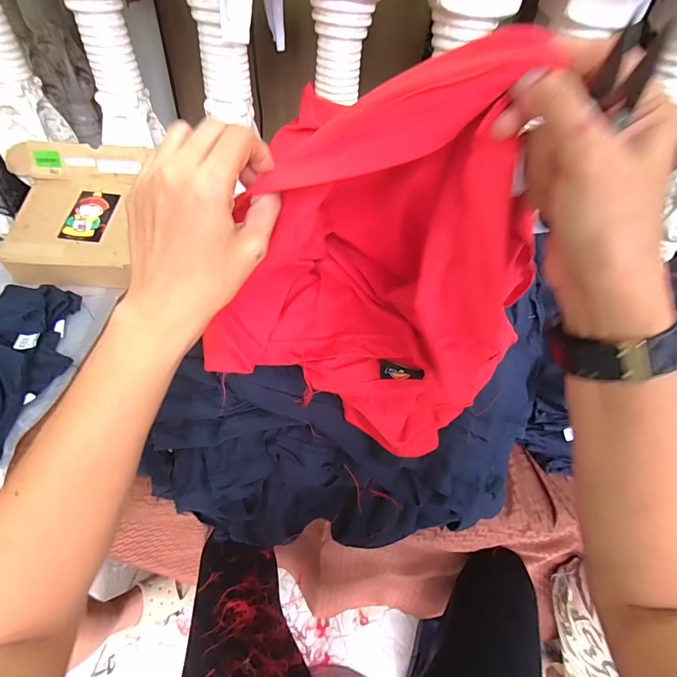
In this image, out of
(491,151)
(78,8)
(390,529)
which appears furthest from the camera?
(78,8)

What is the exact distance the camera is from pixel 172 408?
41.5cm

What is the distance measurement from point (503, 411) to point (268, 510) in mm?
303

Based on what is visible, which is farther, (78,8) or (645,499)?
(78,8)

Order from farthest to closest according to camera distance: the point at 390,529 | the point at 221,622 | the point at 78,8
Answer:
the point at 78,8, the point at 221,622, the point at 390,529

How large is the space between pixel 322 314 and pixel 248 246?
0.129m

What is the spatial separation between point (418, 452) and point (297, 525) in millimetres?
203

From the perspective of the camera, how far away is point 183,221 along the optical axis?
0.743 feet

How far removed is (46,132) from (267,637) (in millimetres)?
1003

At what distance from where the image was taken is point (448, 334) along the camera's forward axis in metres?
0.272

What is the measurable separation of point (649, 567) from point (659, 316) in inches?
6.31

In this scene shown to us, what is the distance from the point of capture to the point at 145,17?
3.648ft

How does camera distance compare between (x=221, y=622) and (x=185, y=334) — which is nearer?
(x=185, y=334)

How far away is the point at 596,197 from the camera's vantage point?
173 mm

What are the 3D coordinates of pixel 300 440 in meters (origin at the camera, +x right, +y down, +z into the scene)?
(-0.039, 0.104, 0.396)

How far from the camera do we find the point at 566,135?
17.6cm

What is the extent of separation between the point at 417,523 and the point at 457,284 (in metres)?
0.322

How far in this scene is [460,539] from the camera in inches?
22.42

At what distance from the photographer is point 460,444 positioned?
418mm

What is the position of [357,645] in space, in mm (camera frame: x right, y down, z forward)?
(48, 754, 955)

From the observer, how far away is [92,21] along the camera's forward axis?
2.127 feet

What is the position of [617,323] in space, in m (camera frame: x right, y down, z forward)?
(0.142, -0.008, 0.199)

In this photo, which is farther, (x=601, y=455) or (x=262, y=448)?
(x=262, y=448)
